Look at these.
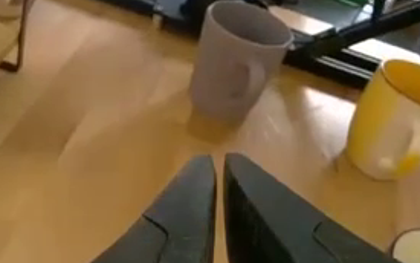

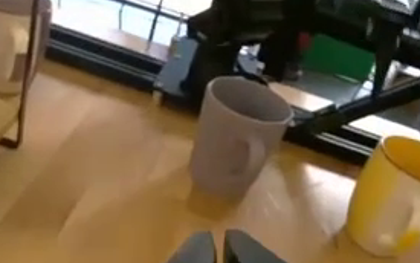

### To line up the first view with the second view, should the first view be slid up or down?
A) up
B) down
B

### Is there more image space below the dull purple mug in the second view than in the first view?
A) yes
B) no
B

